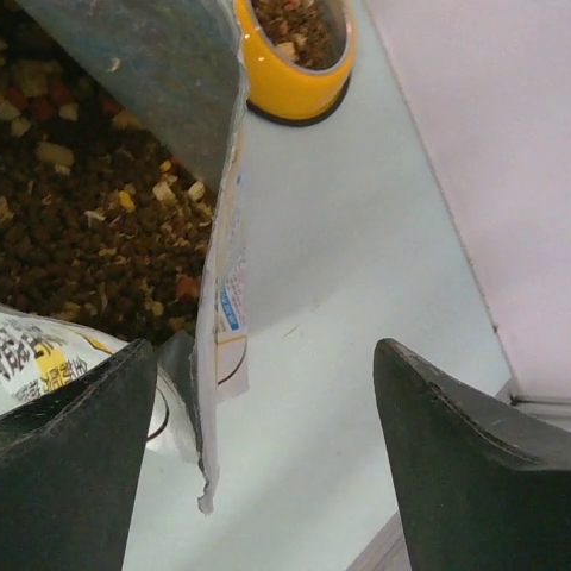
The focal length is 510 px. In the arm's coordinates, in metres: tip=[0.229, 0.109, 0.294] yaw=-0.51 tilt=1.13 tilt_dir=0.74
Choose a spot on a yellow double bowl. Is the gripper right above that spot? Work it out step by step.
Yellow double bowl: at (296, 94)
Where the gripper would land: (58, 358)
Offset right in the picture: about 0.213 m
Offset up in the picture: about 0.267 m
Picture right, in the arm's axes = (cos(yaw), sin(yaw)) = (cos(-0.51), sin(-0.51)) = (0.873, -0.488)
Picture up, in the arm's axes = (-sin(yaw), cos(yaw)) = (0.488, 0.873)
Move = offset right * picture right + offset up * picture up = 0.213 * (0.873, -0.488) + 0.267 * (0.488, 0.873) = (0.316, 0.129) m
New position = tip + move = (0.229, 0.109) + (0.316, 0.129) = (0.545, 0.238) m
Distance to move = sqrt(0.316^2 + 0.129^2) = 0.341 m
Lined up (within 0.02 m)? 0.341 >= 0.02, so no
